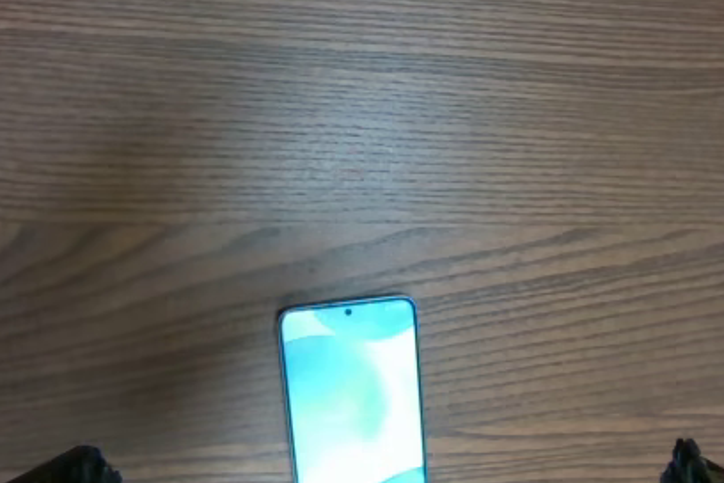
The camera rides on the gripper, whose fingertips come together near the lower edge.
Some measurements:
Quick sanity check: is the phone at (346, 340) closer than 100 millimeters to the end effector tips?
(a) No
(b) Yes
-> a
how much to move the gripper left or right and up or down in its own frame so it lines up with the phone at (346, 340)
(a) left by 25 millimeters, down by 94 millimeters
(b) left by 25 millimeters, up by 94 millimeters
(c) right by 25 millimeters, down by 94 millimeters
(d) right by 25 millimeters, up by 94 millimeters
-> a
